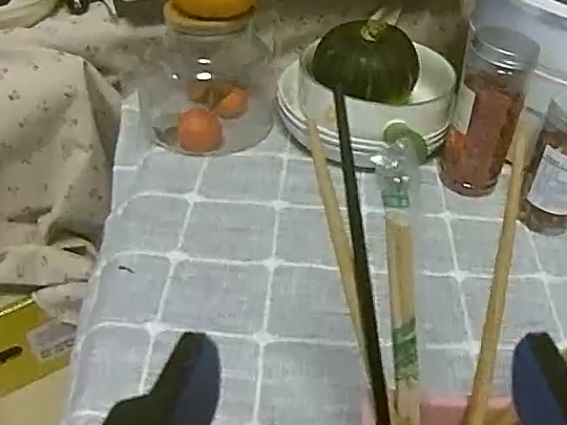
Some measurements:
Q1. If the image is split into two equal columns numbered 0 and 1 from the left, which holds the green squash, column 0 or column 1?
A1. column 1

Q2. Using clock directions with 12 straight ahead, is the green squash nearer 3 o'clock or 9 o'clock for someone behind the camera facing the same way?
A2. 3 o'clock

